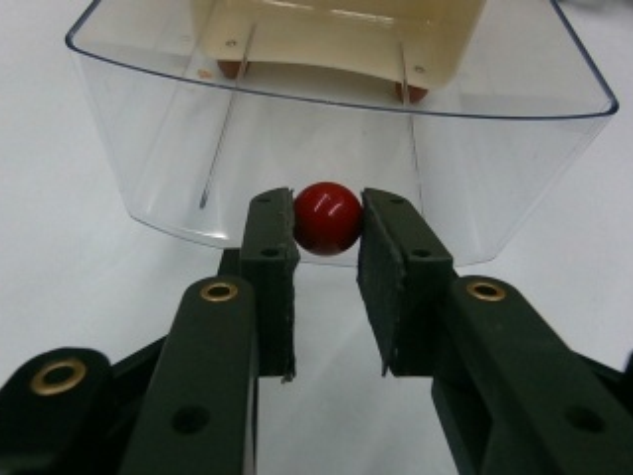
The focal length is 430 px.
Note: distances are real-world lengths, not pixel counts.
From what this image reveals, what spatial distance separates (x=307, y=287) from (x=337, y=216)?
5.5cm

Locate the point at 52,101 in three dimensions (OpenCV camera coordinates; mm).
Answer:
(-127, -65, 200)

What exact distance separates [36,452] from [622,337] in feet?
0.594

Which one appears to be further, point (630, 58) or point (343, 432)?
point (630, 58)

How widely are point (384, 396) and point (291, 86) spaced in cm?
15.8

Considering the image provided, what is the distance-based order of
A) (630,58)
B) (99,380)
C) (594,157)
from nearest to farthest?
1. (99,380)
2. (594,157)
3. (630,58)

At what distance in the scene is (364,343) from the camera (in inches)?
5.74

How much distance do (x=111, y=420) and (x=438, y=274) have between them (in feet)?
0.193

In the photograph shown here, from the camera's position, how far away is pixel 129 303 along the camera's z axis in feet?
0.469

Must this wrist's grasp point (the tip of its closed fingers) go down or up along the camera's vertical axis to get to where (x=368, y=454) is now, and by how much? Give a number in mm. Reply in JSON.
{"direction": "down", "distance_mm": 56}

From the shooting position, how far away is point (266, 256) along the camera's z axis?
0.081 m

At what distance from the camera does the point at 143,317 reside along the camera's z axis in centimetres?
14.0

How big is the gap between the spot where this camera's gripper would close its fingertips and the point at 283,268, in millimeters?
37

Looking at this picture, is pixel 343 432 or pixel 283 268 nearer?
pixel 283 268

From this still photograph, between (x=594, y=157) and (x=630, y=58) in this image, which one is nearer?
(x=594, y=157)

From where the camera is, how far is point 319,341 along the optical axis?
14.4 centimetres

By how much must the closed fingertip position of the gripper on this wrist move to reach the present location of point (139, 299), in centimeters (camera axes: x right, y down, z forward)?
(-6.5, 1.4, 3.0)

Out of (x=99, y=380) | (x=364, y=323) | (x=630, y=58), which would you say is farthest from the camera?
(x=630, y=58)

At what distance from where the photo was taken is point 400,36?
238mm

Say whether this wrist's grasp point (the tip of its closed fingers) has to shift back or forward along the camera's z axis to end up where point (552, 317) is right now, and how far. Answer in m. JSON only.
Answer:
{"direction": "forward", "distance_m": 0.046}

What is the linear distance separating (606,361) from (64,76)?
26.9 cm

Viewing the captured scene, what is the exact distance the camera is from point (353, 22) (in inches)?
9.64

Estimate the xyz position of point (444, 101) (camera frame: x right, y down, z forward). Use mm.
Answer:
(66, -71, 226)

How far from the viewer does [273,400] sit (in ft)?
0.429

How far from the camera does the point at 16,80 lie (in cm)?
20.7

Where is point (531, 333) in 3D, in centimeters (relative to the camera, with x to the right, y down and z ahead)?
(3.2, 1.4, 6.6)

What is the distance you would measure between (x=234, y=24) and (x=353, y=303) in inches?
6.67
